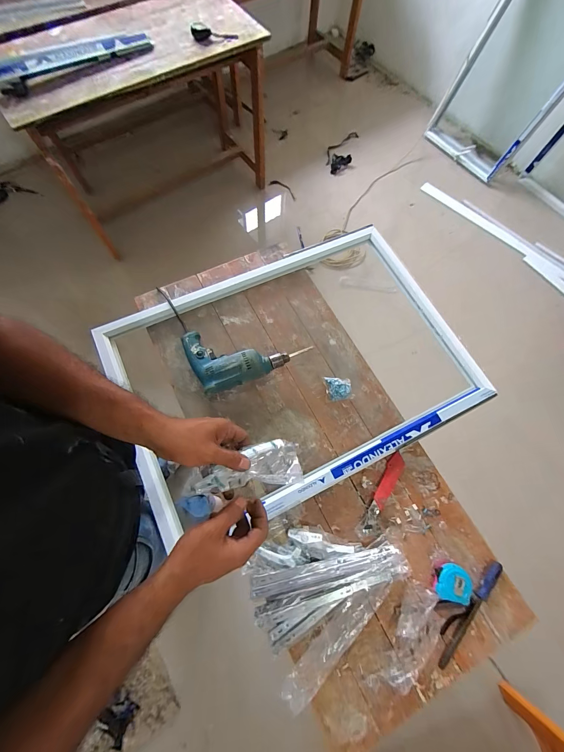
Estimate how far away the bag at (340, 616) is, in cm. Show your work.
Edge pixels: (398, 548), (282, 699)
Physical span across the line of sight ≈ 38.3 cm
Span in the image = sqrt((398 - 282)^2 + (699 - 548)^2) = 190 px
Focal length ≈ 300 px
Distance = focal length * physical span / span in the image = 300 * 38.3 / 190 = 60.5 cm
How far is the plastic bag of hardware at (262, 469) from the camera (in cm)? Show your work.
Edge pixels: (189, 482), (302, 469)
Physical span across the line of sight ≈ 16.4 cm
Span in the image = sqrt((302 - 189)^2 + (482 - 469)^2) = 114 px
Distance = focal length * physical span / span in the image = 300 * 16.4 / 114 = 43.2 cm
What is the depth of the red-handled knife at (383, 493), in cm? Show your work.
Edge pixels: (400, 453), (366, 534)
Physical span across the line of sight ≈ 19.9 cm
Span in the image = sqrt((400 - 366)^2 + (534 - 453)^2) = 88 px
Distance = focal length * physical span / span in the image = 300 * 19.9 / 88 = 67.8 cm
